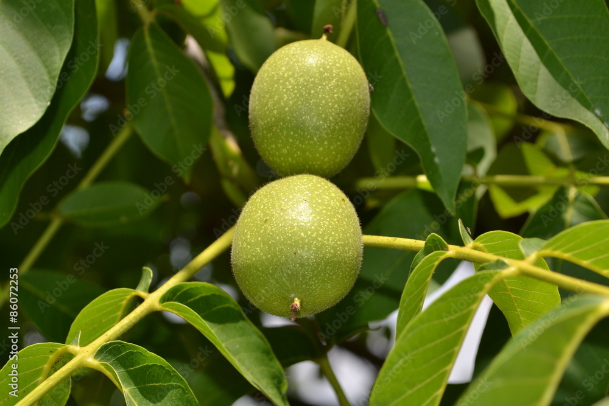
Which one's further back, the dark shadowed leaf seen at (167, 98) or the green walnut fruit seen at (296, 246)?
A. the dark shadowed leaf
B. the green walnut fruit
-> A
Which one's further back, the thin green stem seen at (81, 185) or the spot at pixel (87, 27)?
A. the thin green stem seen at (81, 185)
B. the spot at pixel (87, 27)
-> A
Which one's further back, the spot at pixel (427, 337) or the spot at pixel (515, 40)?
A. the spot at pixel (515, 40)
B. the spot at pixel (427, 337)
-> A
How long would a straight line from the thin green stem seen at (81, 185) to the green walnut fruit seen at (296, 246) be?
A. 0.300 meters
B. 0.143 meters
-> B
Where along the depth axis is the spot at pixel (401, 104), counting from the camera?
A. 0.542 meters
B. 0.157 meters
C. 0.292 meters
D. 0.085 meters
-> C
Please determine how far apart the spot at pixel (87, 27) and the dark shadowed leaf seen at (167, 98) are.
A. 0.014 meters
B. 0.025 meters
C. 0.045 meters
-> C
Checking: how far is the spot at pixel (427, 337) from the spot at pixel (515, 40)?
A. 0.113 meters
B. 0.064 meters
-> A
